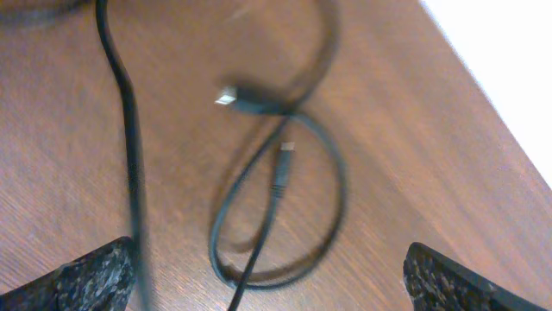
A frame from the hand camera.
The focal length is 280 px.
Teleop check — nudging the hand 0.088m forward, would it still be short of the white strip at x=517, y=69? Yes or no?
Yes.

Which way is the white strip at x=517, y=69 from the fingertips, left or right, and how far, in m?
0.228m to the right.

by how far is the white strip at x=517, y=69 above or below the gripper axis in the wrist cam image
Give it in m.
0.031m up.

